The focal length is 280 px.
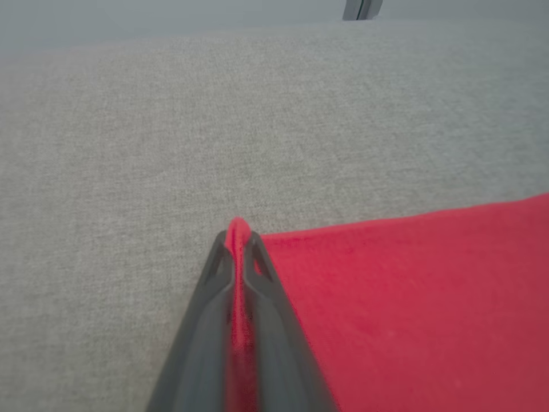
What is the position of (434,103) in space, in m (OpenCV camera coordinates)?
(0.086, -0.056, 0.159)

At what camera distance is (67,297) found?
0.092 m

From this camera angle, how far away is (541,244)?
111 mm

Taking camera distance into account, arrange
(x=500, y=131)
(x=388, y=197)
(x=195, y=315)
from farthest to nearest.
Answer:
(x=500, y=131)
(x=388, y=197)
(x=195, y=315)

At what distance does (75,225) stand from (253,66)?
5.38 inches

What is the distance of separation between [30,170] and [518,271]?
0.205 meters

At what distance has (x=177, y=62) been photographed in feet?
0.576

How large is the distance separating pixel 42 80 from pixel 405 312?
0.234m

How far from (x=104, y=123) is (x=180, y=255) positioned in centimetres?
9.1

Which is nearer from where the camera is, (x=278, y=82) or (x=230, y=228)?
(x=230, y=228)

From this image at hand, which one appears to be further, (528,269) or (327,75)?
(327,75)

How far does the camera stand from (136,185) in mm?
118

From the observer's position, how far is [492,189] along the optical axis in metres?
0.128

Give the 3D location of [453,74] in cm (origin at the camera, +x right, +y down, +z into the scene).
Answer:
(10.9, -8.1, 17.9)

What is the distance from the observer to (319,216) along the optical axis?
0.378 feet

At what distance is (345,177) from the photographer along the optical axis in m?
0.126

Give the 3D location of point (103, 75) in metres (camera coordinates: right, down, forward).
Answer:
(-0.110, -0.084, 0.166)

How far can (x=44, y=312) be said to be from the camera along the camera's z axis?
0.290 ft

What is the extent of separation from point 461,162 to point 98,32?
0.516 meters

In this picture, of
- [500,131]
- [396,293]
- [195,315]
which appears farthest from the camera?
[500,131]

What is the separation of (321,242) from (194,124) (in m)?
0.088

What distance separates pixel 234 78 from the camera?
166mm

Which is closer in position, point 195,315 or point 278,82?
point 195,315
